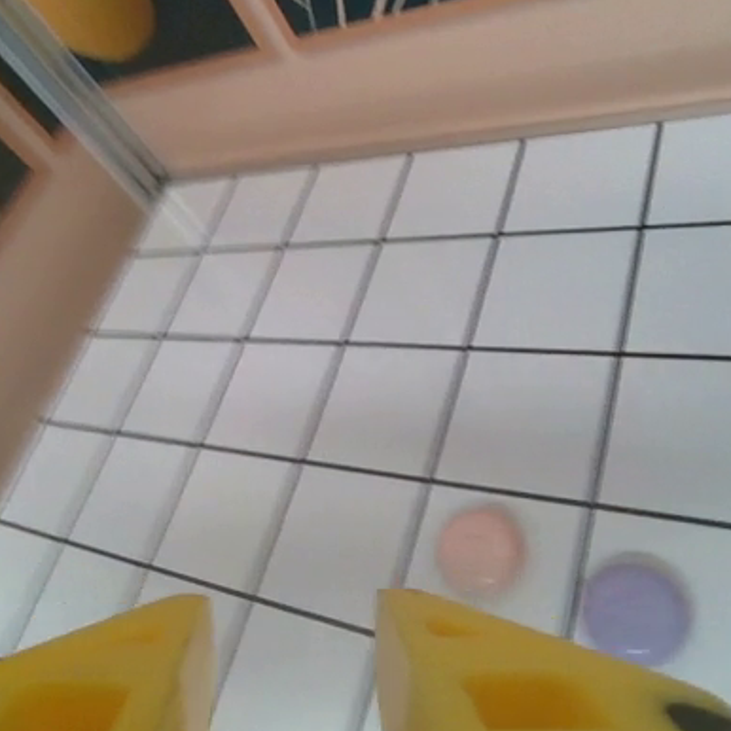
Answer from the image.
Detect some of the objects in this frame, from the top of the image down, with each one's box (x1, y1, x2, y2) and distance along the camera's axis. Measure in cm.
1. pink round disc: [437, 506, 525, 595]; 41.9 cm
2. purple round disc: [581, 559, 691, 667]; 36.1 cm

